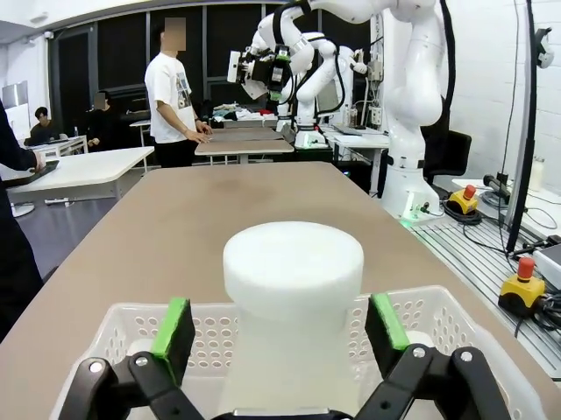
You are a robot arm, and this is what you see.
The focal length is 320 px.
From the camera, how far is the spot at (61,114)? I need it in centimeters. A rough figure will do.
About 396 cm from the camera.
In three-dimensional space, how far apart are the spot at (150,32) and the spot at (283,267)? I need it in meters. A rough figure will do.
It comes to 4.89 m.
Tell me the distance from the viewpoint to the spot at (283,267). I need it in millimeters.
Roughly 102 mm from the viewpoint.
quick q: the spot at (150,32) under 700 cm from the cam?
Yes
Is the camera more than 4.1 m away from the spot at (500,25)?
No
